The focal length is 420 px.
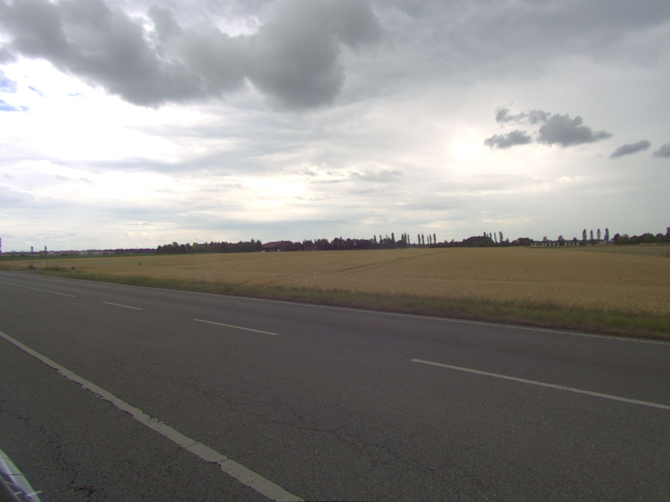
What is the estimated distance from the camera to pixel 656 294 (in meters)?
13.5

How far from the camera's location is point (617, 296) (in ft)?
42.8

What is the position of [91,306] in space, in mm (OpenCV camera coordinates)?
(-7506, 1670, 12814)

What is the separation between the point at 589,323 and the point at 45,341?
10.4m

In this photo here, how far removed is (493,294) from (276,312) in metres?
7.40

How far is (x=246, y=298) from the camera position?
1494 cm

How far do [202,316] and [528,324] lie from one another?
7602 millimetres

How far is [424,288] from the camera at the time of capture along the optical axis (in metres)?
17.1

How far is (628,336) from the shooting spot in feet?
25.3

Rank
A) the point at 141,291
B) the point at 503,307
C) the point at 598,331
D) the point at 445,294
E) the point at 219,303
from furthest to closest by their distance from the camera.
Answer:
the point at 141,291
the point at 445,294
the point at 219,303
the point at 503,307
the point at 598,331

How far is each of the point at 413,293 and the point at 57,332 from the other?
11.0 metres

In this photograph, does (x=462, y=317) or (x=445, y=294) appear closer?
(x=462, y=317)

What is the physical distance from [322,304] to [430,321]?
430 centimetres

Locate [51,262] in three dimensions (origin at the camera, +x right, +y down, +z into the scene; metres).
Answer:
(-31.88, 1.25, 46.68)

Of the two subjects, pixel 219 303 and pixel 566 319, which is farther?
pixel 219 303

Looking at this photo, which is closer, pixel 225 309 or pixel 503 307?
pixel 503 307

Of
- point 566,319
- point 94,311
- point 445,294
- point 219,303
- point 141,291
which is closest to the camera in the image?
point 566,319

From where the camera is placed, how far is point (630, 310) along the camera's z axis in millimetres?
10761

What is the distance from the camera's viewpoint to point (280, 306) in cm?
1255

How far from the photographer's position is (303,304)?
1323 cm

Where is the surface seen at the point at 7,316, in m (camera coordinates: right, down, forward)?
(-8.60, 1.67, 10.89)

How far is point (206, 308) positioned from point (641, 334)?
10396 mm

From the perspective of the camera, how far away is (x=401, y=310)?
11042 millimetres
